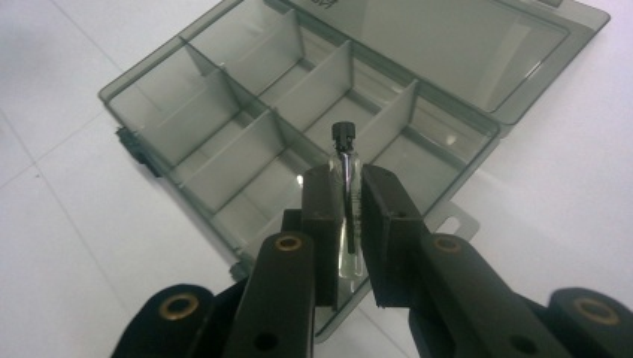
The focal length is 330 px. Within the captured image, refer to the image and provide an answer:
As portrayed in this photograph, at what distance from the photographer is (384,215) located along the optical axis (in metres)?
0.075

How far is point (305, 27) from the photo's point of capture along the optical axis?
0.730 feet

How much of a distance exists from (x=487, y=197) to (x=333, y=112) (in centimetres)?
10.7

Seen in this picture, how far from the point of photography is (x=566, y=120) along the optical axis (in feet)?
0.640

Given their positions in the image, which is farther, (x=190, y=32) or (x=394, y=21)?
(x=394, y=21)

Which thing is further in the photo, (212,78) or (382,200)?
(212,78)

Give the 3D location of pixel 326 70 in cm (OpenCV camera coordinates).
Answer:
(0.6, -6.3, 19.0)

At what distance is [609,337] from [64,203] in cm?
27.4

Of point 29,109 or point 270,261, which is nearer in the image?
point 270,261

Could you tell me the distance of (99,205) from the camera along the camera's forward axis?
0.704 feet

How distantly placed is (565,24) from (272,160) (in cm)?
22.0

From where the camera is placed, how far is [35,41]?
0.984 ft

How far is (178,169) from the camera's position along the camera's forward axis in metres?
0.216

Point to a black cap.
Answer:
(344, 130)

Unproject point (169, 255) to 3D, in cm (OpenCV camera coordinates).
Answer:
(-8.7, 4.6, 19.3)

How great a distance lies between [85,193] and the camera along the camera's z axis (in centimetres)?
22.0

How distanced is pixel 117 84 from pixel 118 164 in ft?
0.185

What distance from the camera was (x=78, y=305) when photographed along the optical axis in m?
0.187
